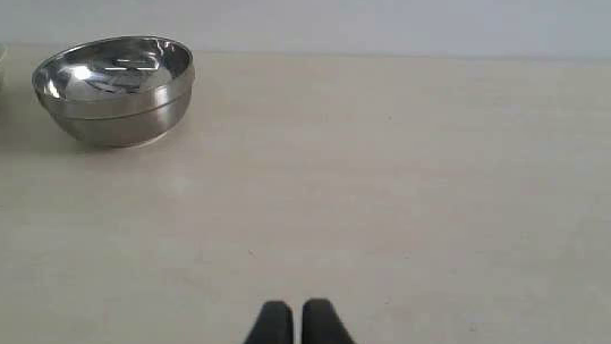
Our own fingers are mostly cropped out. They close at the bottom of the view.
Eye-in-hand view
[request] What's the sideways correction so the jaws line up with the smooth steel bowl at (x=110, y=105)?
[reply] 15.2 centimetres to the left.
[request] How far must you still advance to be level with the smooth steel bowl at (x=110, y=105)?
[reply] Approx. 35.6 centimetres.
